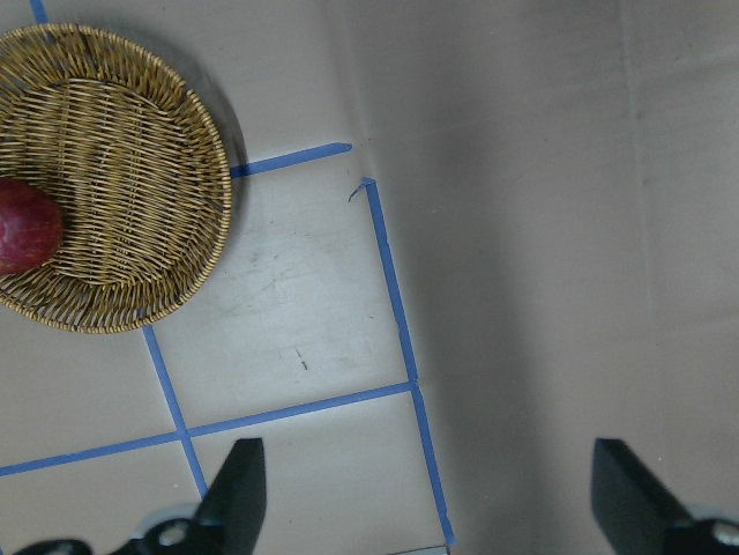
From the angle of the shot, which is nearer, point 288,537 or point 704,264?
point 704,264

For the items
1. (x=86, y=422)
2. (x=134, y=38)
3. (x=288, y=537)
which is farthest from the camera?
(x=288, y=537)

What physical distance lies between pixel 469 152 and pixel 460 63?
0.243 feet

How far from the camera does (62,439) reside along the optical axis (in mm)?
528

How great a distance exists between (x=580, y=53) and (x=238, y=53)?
0.945 ft

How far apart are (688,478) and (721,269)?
0.716 ft

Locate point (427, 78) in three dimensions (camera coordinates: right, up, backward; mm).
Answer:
(47, 171, -455)

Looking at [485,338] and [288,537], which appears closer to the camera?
[485,338]

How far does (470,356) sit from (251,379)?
21.2 centimetres

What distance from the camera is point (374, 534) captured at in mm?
558

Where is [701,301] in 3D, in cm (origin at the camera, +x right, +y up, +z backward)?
(31.1, -2.0, -50.5)

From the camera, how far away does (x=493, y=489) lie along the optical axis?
0.55 meters

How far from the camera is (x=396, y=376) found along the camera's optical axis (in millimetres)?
517

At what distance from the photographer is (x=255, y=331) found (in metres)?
0.51

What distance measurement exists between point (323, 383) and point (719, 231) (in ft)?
1.29

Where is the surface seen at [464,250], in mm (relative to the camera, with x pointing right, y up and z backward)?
(84, 27, -490)

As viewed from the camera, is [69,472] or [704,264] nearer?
[704,264]

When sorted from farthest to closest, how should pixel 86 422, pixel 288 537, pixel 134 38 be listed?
pixel 288 537, pixel 86 422, pixel 134 38

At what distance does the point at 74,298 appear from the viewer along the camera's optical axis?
477mm

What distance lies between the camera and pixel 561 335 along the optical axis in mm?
510

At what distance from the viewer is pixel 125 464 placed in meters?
0.54

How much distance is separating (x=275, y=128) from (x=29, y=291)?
259 millimetres

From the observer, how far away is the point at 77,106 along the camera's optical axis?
449 mm
